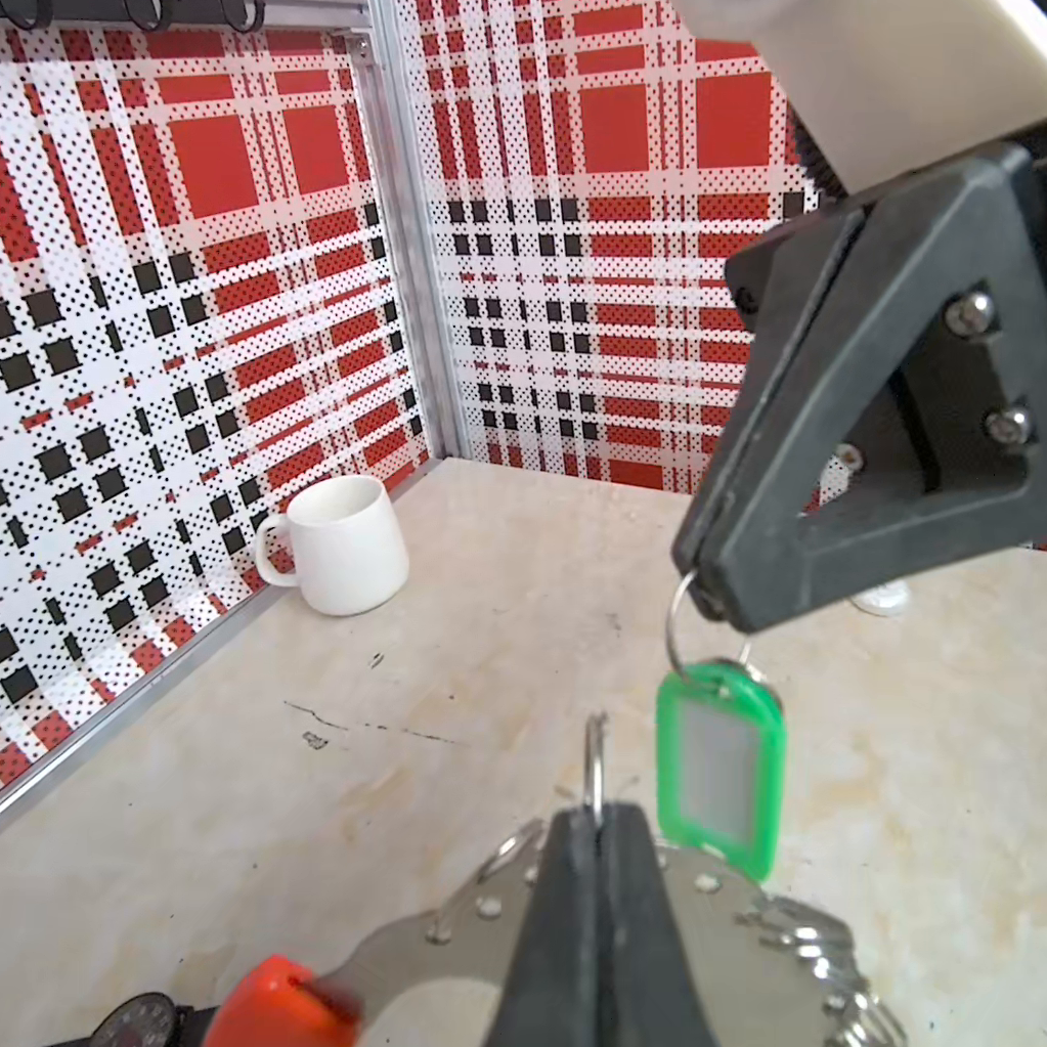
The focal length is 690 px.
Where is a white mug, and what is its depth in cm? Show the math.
Location: (347, 544)
Edge pixels: (308, 487), (350, 614)
Span in pixels = √((350 - 308)² + (614 - 487)²) = 134 px
Actual span ≈ 11.1 cm
Distance from the camera = focal length × actual span / span in pixels = 690 × 11.1 / 134 = 57.2 cm
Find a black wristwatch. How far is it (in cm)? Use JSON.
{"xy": [148, 1035], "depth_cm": 33.2}
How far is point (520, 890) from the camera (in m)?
0.132
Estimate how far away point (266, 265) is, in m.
0.653
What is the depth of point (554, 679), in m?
0.521
